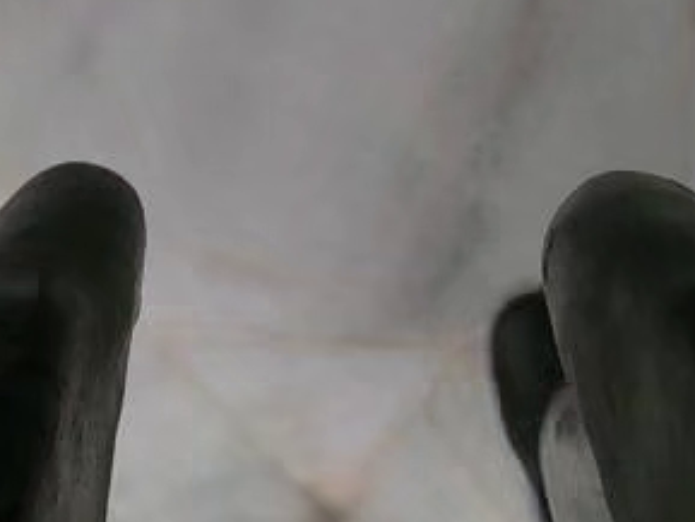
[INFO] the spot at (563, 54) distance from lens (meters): 0.605
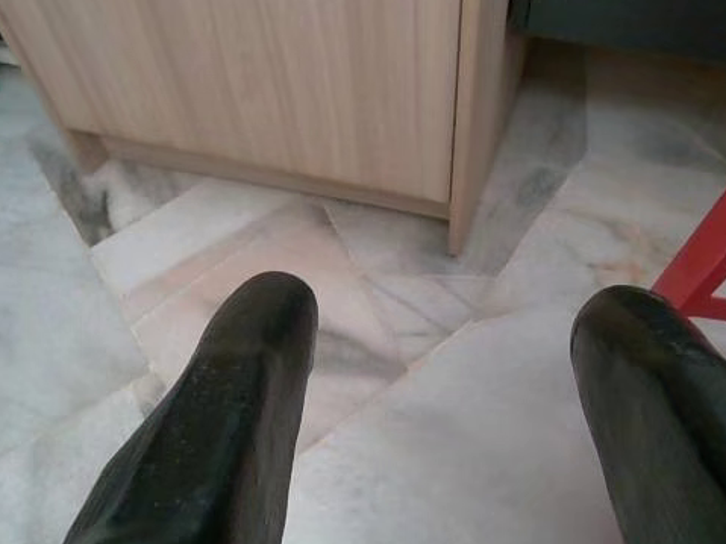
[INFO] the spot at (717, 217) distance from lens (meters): 0.449
